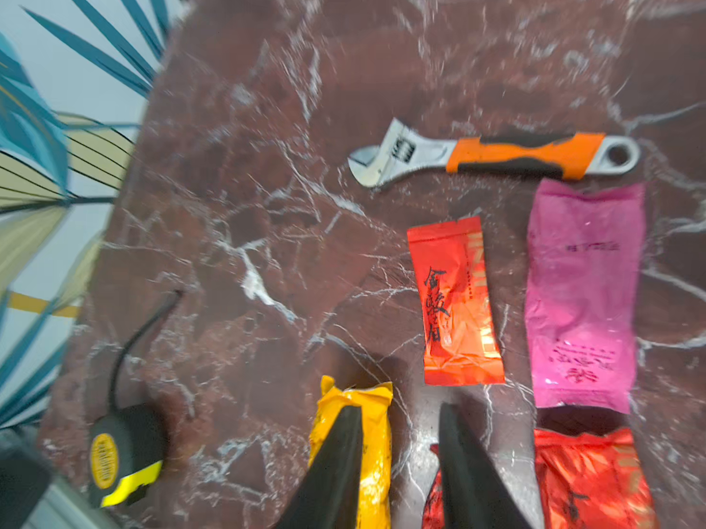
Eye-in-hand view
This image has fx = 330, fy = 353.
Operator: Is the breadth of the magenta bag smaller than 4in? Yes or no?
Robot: Yes
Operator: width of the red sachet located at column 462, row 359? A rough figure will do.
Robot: Roughly 2in
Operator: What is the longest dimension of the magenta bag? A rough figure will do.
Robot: Roughly 5in
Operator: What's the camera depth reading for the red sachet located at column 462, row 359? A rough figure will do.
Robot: Roughly 9in
